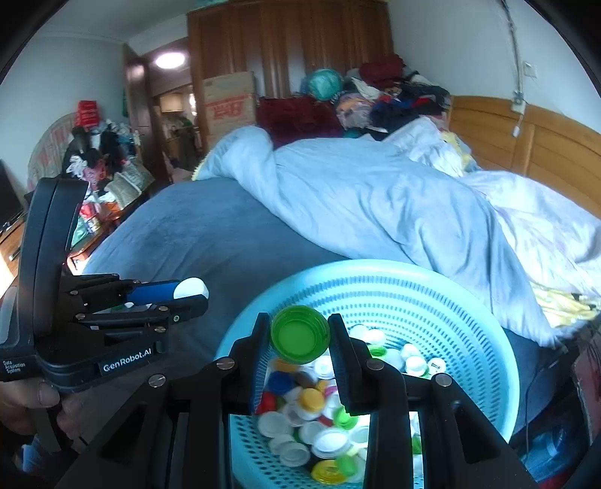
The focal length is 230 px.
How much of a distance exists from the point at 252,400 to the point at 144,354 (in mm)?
77

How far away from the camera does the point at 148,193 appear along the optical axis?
1.840 meters

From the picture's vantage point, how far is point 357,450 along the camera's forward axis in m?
0.184

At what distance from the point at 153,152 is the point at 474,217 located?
287.8 centimetres

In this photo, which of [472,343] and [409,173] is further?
[409,173]

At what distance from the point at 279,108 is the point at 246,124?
0.887 feet

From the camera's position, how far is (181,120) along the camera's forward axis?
3443 mm

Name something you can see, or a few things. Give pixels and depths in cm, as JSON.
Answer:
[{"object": "green cap", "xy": [299, 332], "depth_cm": 11.1}]

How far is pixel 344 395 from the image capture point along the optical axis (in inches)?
2.67

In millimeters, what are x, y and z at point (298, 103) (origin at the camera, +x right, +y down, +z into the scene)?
(28, -1183, 1454)

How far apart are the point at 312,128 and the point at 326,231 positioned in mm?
1187

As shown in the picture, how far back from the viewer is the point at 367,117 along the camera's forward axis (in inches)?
52.99

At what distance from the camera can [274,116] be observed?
1.427 m

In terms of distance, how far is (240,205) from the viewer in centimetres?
86.1

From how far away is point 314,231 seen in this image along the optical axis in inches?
24.09

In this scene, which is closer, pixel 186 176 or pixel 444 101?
pixel 444 101

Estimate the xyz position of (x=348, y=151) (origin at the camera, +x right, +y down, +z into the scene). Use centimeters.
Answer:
(27.1, -55.6, 106.3)

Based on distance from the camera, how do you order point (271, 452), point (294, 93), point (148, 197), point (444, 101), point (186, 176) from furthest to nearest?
point (186, 176) > point (148, 197) > point (294, 93) > point (444, 101) > point (271, 452)
